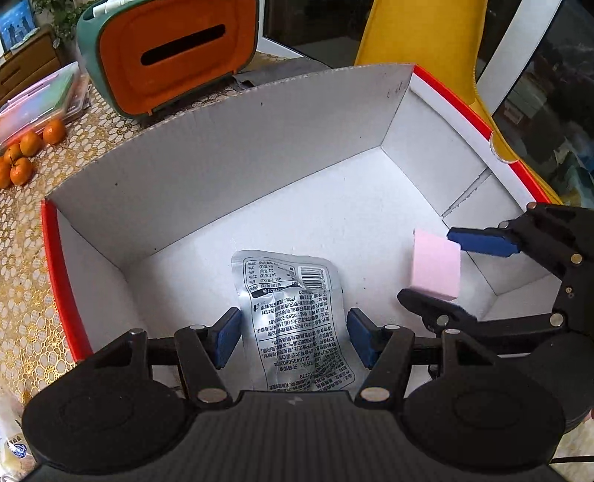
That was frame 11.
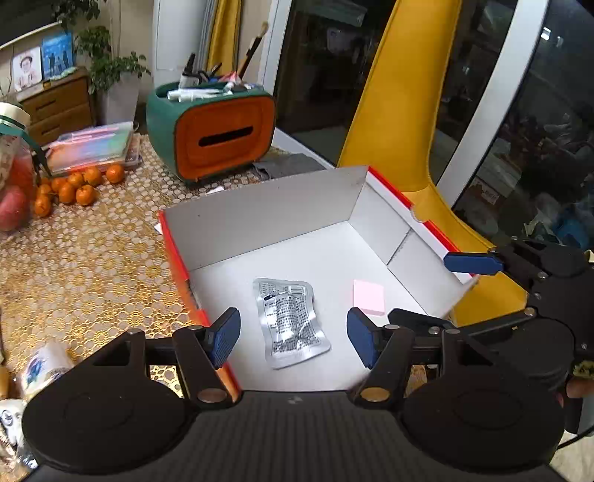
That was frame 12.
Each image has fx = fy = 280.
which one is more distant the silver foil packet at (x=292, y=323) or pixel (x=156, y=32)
Of the silver foil packet at (x=292, y=323) and pixel (x=156, y=32), the one farther from the camera is pixel (x=156, y=32).
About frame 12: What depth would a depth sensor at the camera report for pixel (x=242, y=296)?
Along the camera's viewing axis, pixel (x=242, y=296) is 12.7 inches out.
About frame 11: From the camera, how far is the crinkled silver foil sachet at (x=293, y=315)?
The depth of the crinkled silver foil sachet at (x=293, y=315) is 5.8 inches.
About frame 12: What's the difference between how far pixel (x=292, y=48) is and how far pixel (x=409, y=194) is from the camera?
How much farther pixel (x=292, y=48) is than pixel (x=409, y=194) from the camera: 31.2 inches.
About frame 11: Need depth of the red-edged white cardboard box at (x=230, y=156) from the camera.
In camera coordinates, the red-edged white cardboard box at (x=230, y=156) has a depth of 6.7 inches.
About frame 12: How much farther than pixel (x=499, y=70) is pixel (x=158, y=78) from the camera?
The depth offset of pixel (x=158, y=78) relative to pixel (x=499, y=70) is 26.9 inches.
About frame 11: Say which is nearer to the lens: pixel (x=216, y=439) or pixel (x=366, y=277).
Between pixel (x=366, y=277) and pixel (x=216, y=439), the nearer to the camera turns out to be pixel (x=216, y=439).
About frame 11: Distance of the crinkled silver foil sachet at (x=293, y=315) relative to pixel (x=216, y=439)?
In the real scene, pixel (x=216, y=439) and the crinkled silver foil sachet at (x=293, y=315) are separated by 4.1 inches, point to point.
